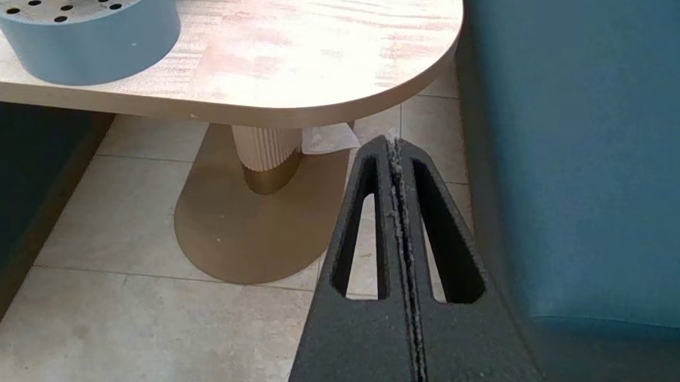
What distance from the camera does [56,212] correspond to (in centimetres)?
110.3

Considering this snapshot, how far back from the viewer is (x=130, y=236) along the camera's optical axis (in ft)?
3.63

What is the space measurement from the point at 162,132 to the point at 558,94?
0.98m

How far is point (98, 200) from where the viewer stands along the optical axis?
1164 mm

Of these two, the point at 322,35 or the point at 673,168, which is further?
the point at 673,168

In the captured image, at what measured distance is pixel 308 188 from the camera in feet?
3.94

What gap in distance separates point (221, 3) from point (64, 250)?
2.952ft

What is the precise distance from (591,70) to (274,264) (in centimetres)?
73.4

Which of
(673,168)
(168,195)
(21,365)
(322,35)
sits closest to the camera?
(322,35)

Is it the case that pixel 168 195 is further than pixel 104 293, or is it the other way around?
pixel 168 195

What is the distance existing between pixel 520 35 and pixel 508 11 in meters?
0.08

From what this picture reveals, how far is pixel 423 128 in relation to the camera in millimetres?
1338

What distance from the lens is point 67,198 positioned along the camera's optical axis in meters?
1.14

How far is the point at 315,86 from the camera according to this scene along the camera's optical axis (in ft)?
1.11

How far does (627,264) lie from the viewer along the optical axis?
23.38 inches

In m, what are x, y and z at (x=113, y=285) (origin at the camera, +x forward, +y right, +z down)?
(1.035, -0.482, 0.199)

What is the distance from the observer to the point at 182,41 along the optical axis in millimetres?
371

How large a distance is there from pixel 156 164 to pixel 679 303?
111.6cm

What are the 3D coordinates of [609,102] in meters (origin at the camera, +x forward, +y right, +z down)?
(0.766, 0.432, -0.143)

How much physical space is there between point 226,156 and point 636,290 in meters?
0.98

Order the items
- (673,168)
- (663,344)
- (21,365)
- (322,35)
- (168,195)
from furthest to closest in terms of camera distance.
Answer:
(168,195) → (21,365) → (673,168) → (663,344) → (322,35)

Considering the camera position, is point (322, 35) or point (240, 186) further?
point (240, 186)

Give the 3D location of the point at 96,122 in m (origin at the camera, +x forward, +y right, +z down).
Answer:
(1.232, -0.624, -0.176)
